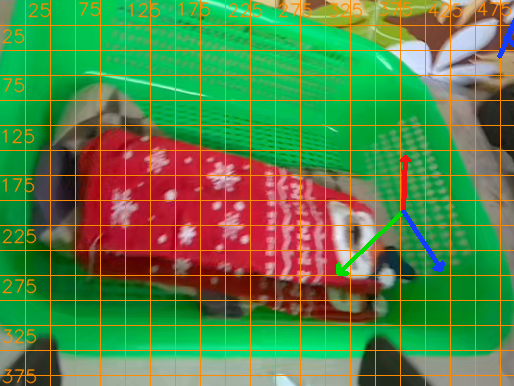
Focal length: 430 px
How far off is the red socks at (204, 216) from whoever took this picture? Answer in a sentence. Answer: The red socks at (204, 216) sit about 30 cm away.
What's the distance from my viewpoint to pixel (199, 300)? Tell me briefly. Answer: About 31 cm.
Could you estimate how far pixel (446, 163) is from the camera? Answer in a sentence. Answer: It's 40 cm away.
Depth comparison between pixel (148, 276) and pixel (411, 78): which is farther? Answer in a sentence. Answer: It's pixel (411, 78).
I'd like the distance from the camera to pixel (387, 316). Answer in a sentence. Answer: I'd say 39 cm.
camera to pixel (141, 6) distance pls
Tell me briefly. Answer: About 33 cm from the camera.
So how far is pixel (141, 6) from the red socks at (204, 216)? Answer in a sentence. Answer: It's about 17 cm.
